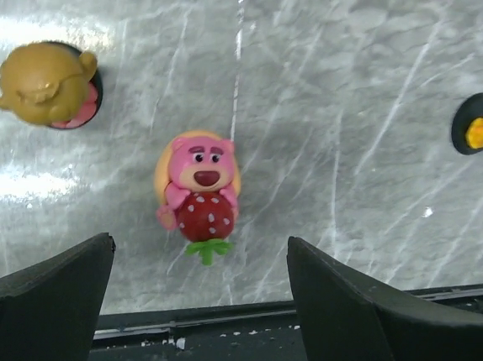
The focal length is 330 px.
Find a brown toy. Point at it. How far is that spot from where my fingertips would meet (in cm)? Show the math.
Where the fingertips would meet: pixel (199, 242), depth ~ 14.9 cm
Brown toy: pixel (50, 83), depth ~ 13.2 cm
Forward = object depth - fingertip depth = 13.2 - 14.9 = -1.7 cm
Right of the fingertips ~ -6.0 cm
Down from the fingertips ~ -6.6 cm
Total distance = sqrt(forward**2 + right**2 + down**2) = sqrt((-1.7)**2 + (-6.0)**2 + (-6.6)**2) = 9.1 cm
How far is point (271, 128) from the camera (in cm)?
21.8
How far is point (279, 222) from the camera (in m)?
0.24
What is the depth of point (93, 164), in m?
0.20
